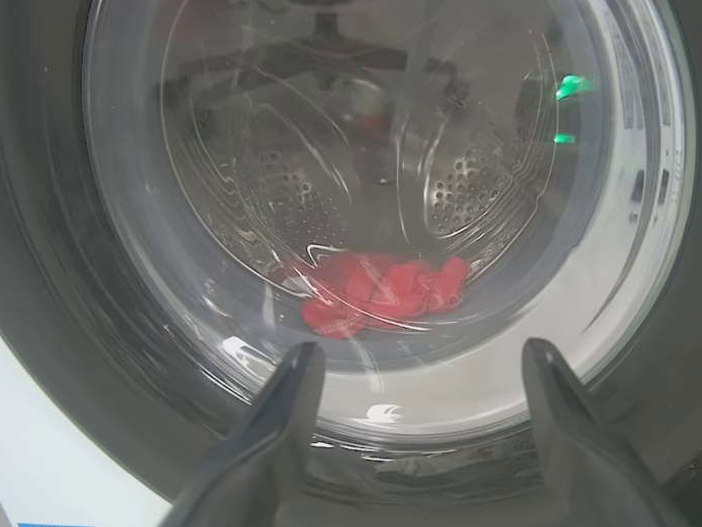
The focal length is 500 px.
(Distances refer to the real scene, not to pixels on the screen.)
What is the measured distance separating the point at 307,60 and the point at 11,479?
16.32 inches

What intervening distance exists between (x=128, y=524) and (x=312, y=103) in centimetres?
39.7

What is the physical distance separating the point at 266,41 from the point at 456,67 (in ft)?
0.392

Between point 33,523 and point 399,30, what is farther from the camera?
point 33,523

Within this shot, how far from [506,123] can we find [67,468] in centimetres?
43.8

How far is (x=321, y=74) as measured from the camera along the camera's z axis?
13.31 inches

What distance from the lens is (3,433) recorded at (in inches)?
16.09

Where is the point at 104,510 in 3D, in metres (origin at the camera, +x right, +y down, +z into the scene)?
(-0.216, 0.217, 0.443)

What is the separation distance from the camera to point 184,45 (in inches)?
12.64

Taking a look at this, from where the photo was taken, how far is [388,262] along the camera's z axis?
0.393 m

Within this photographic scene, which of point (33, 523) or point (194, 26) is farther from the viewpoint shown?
point (33, 523)

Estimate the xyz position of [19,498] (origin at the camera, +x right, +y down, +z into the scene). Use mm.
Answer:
(-284, 203, 441)

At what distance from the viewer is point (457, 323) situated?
37.5cm

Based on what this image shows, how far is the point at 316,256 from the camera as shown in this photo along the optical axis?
39.5 centimetres

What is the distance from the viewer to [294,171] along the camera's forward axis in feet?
1.219

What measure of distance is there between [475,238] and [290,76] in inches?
6.76

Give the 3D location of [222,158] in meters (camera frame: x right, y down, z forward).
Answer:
(-0.086, -0.071, 0.364)

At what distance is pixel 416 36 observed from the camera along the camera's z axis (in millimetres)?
316

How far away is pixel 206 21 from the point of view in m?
0.316

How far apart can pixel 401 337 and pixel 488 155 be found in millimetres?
150
